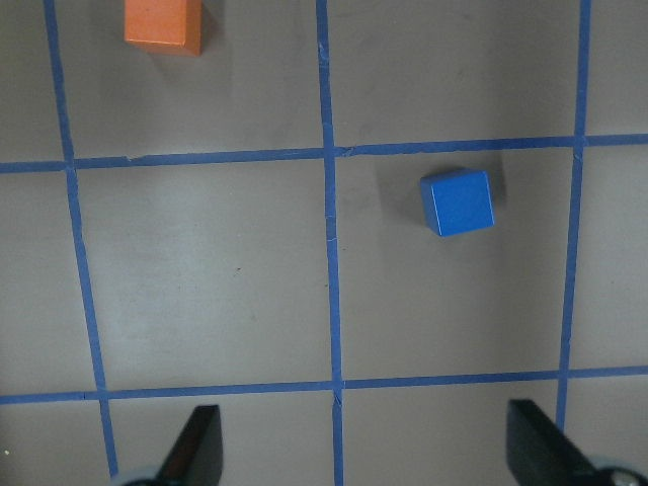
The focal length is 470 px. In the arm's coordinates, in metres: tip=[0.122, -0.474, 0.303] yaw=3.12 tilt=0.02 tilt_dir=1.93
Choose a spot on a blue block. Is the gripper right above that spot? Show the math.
Blue block: pixel (458, 205)
Spot straight below the gripper: (336, 259)
Offset right in the image: about 0.105 m
Offset up in the image: about 0.055 m
Image right, in the arm's axes = (cos(yaw), sin(yaw)) = (cos(3.12), sin(3.12)) = (-1.000, 0.022)
Image up, in the arm's axes = (-sin(yaw), cos(yaw)) = (-0.022, -1.000)
Move = offset right * image right + offset up * image up = 0.105 * (-1.000, 0.022) + 0.055 * (-0.022, -1.000) = (-0.106, -0.053) m
New position = tip + move = (0.122, -0.474) + (-0.106, -0.053) = (0.016, -0.527) m
Length of the move = sqrt((-0.106)^2 + (-0.053)^2) = 0.119 m
Lined up (within 0.02 m)? 0.119 >= 0.02, so no
